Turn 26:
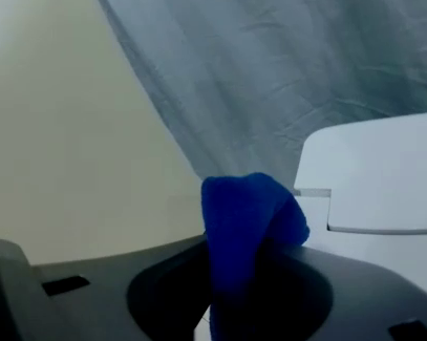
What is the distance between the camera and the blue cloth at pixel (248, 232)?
0.082 meters
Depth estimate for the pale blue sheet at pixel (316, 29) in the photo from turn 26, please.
0.195 meters
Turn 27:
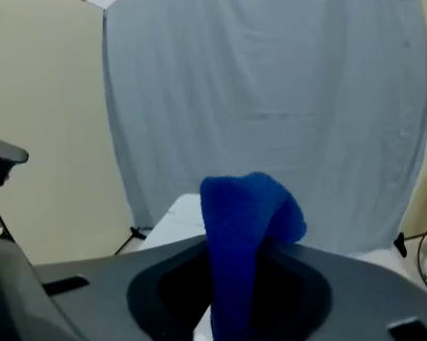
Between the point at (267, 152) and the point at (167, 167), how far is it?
0.587 meters
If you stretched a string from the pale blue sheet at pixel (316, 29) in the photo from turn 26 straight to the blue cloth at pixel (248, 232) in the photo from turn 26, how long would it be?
0.366 meters
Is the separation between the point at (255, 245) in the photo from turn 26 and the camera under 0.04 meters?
nope
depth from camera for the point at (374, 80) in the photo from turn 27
0.380 meters
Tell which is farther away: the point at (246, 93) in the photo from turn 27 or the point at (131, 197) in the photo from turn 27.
the point at (131, 197) in the photo from turn 27
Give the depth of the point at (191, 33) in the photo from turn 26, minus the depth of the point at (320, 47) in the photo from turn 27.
-0.062 meters
